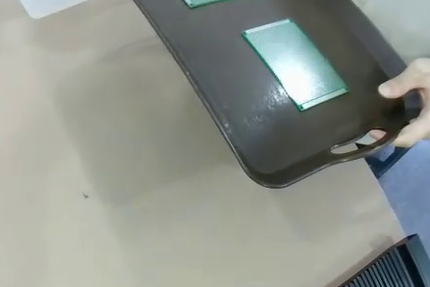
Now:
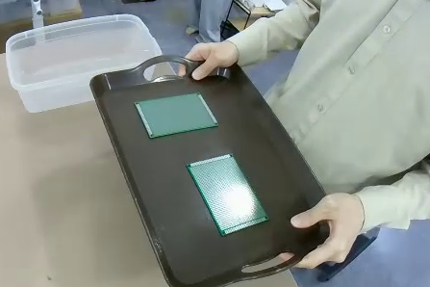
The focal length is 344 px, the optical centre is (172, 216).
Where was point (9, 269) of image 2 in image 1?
[36, 193]
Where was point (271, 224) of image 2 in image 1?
[352, 97]
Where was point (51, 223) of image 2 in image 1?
[79, 131]
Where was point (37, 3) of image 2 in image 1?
out of view
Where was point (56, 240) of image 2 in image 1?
[87, 149]
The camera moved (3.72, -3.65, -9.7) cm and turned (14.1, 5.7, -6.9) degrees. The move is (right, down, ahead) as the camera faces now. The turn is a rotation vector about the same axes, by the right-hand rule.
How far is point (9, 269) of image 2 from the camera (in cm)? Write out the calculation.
Same point in image 1: (36, 193)
Lens distortion: too large to triangulate
Depth ≈ 53.5 cm
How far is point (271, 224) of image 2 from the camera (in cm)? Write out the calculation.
Same point in image 1: (352, 97)
Lens distortion: too large to triangulate
Depth ≈ 47.6 cm
